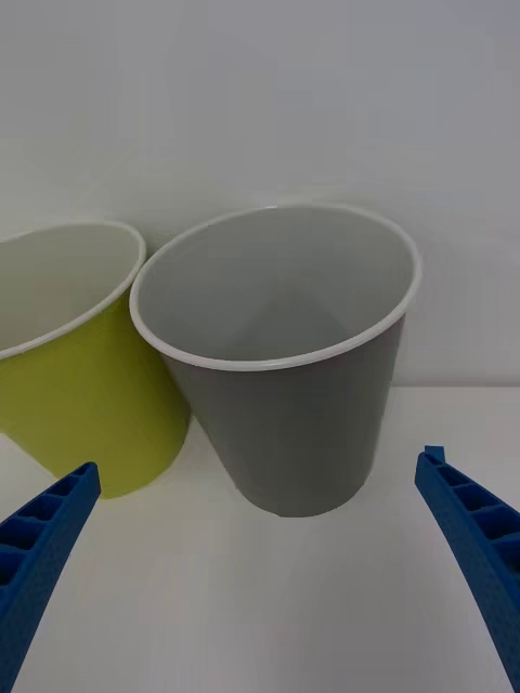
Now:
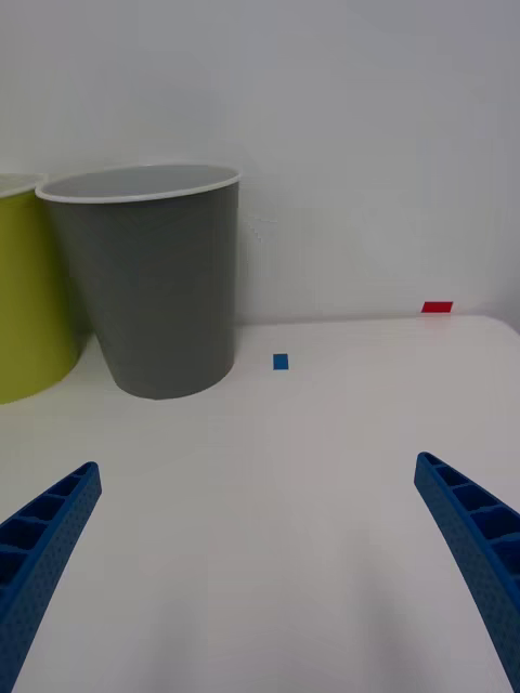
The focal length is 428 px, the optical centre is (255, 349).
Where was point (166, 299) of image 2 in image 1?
[305, 448]
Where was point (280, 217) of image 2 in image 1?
[450, 270]
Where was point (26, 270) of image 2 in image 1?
[125, 380]
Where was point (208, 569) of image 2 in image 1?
out of view
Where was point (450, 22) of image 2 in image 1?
out of view
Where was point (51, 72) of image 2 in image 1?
[139, 99]
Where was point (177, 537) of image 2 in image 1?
out of view
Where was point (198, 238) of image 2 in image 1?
[358, 384]
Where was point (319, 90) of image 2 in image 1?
out of view
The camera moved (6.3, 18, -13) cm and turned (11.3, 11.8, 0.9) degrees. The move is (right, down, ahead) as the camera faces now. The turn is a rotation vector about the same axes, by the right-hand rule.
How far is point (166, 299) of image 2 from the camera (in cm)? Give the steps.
Match in image 1: (305, 448)
Lens distortion: small
Corrected for the turn = (305, 448) rotated by (-11.3, -11.8, -0.9) degrees = (219, 542)
Disparity in y = 542 - 299 = 243 px
Pixels from centre = 542 - 349 = 193 px
Depth = (focal length × move down - pixels from centre × move ahead) / disparity = (428 × 18 - 193 × (-13)) / 243 = (7704 - (-2509)) / 243 = 10213 / 243 = 42.0 cm
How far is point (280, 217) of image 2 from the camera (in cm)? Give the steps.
Match in image 1: (450, 270)
Lens distortion: small
Corrected for the turn = (450, 270) rotated by (-11.3, -11.8, -0.9) degrees = (348, 356)
Disparity in y = 356 - 217 = 139 px
Pixels from centre = 356 - 349 = 7 px
Depth = (focal length × move down - pixels from centre × move ahead) / disparity = (428 × 18 - 7 × (-13)) / 139 = (7704 - (-91)) / 139 = 7795 / 139 = 56.1 cm
